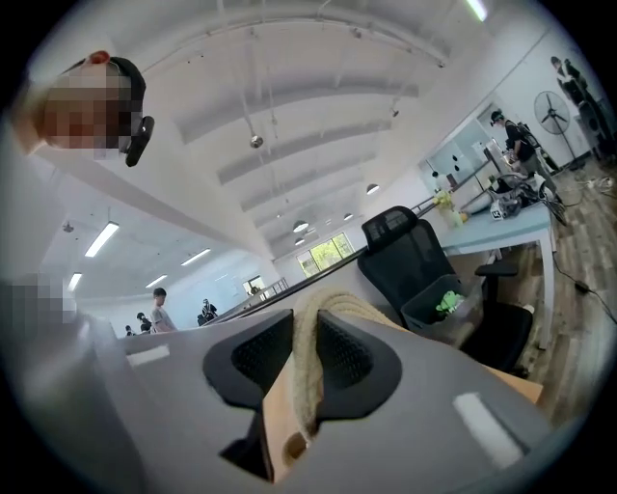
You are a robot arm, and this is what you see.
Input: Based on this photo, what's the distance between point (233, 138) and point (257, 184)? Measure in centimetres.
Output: Estimated: 163.3 centimetres.
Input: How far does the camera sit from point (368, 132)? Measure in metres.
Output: The depth is 3.803 metres.
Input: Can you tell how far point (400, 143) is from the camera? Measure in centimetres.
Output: Somewhere near 399.1 centimetres.
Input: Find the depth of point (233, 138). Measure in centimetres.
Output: Somewhere near 232.6 centimetres.
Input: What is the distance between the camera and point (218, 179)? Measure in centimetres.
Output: Looks like 302.7 centimetres.
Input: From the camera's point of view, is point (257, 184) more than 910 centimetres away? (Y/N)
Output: N
